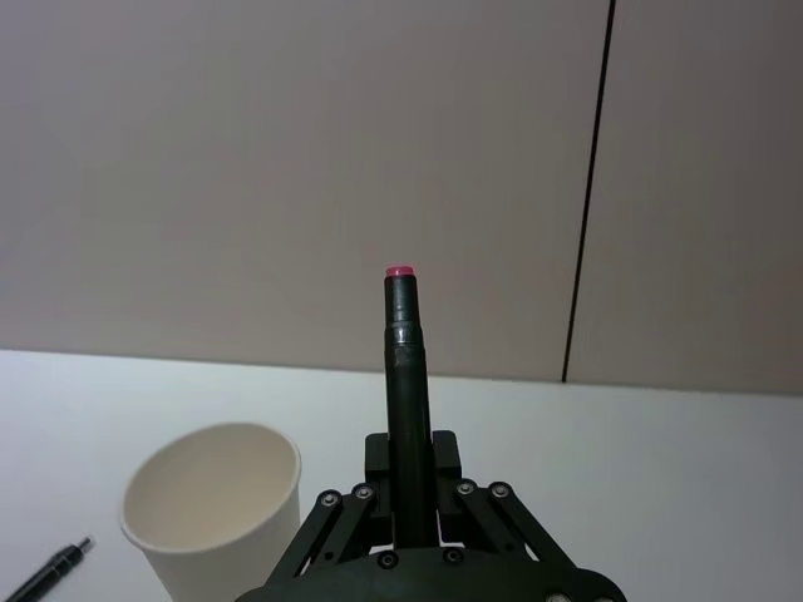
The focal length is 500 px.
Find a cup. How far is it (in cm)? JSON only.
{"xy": [213, 502], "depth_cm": 28.9}
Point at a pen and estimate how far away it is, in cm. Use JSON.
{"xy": [404, 364], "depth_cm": 17.3}
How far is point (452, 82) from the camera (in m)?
0.384
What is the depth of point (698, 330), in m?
0.453
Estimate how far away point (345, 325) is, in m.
0.505
